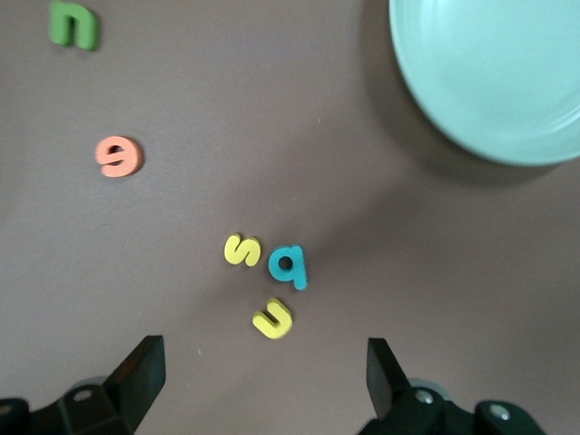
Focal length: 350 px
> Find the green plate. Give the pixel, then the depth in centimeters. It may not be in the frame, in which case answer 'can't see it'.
(498, 73), 23.5 centimeters
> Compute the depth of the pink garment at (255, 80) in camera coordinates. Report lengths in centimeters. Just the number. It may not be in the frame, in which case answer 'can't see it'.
can't see it
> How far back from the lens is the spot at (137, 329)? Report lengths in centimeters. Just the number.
25.1
